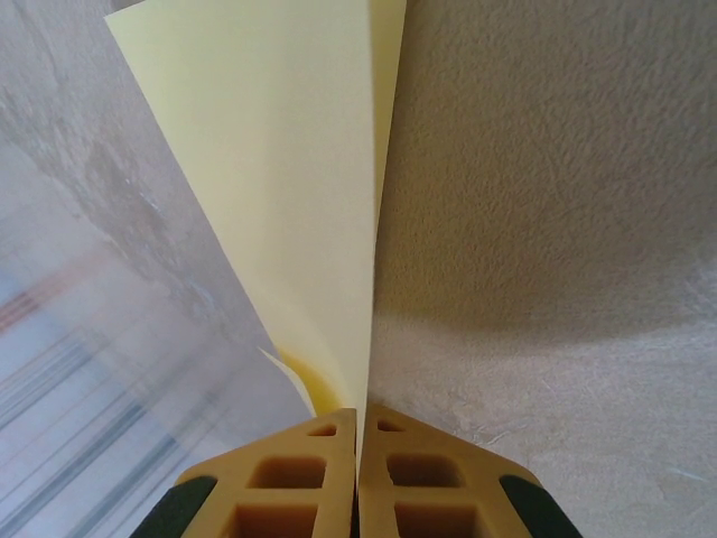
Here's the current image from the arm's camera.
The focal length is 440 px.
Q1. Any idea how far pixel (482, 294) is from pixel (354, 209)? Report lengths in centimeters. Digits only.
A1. 3.1

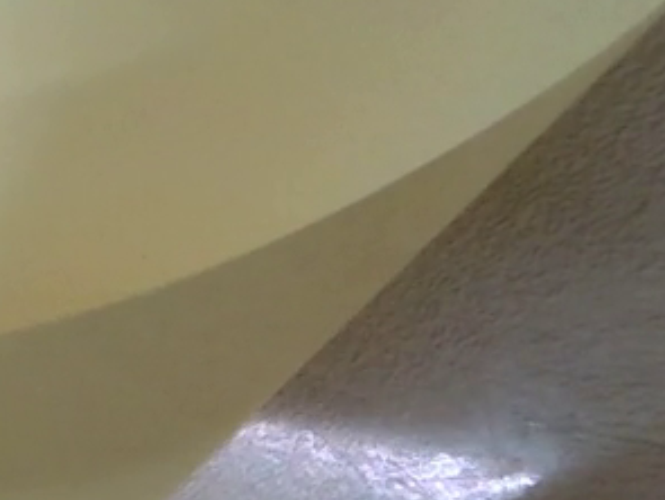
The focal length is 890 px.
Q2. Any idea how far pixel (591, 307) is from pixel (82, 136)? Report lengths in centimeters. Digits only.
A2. 5.6

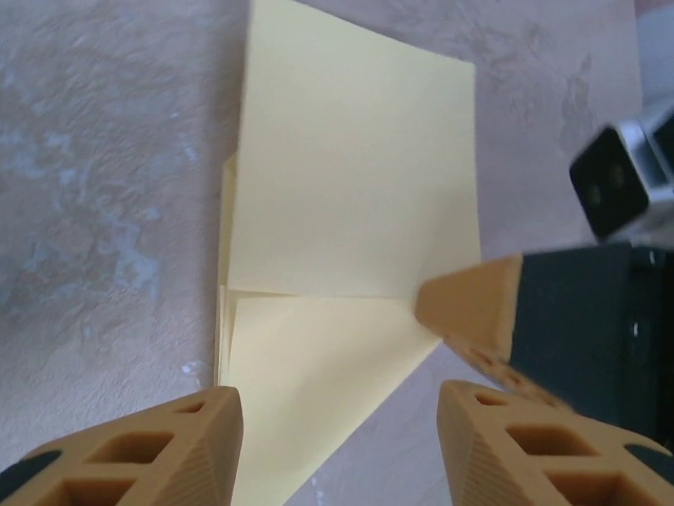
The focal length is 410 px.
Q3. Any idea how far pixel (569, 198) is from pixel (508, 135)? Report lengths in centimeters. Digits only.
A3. 10.4

